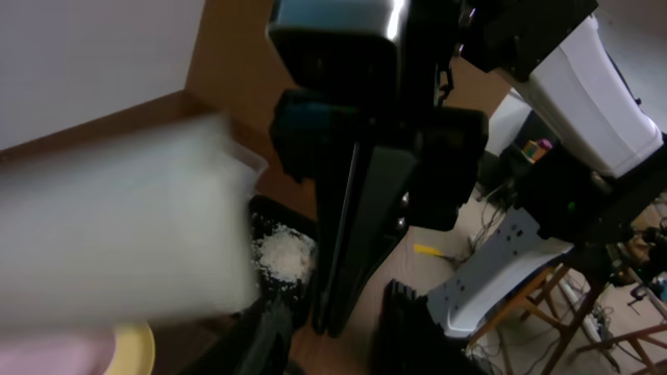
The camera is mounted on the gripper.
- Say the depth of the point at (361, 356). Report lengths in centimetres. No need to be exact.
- 56 centimetres
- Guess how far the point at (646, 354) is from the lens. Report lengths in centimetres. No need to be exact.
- 203 centimetres
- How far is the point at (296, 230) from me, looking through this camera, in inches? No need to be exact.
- 29 inches
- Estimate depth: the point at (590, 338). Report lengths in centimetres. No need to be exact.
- 223 centimetres
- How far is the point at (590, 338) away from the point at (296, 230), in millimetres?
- 2493 millimetres
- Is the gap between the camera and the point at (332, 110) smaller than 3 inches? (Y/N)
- N
